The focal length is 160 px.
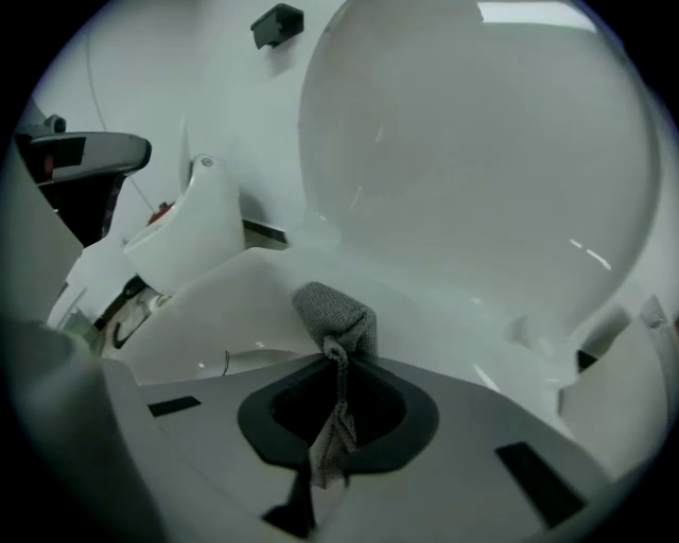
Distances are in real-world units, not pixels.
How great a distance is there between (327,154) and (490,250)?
210 mm

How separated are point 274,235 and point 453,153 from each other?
1.114 m

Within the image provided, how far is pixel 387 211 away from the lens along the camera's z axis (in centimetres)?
16.8

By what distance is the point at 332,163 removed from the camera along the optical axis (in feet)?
0.560

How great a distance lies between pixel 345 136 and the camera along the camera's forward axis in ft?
0.492

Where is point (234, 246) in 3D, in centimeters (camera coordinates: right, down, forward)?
(-56.7, -13.7, 74.7)

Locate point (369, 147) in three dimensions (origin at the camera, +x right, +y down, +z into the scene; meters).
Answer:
(0.028, -0.134, 0.146)

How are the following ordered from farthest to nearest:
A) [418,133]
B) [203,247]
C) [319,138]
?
1. [203,247]
2. [319,138]
3. [418,133]

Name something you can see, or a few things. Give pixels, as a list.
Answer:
- grey cloth (333,313)

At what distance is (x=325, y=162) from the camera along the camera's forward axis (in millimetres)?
174

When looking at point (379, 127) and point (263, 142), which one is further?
point (263, 142)

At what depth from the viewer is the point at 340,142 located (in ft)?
0.512

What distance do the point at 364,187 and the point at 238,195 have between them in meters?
0.820

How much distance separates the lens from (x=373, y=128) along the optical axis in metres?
0.134

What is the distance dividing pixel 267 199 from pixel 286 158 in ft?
1.065

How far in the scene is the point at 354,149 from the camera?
0.502 feet

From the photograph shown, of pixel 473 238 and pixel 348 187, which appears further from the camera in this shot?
pixel 348 187

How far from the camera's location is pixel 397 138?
0.424 ft
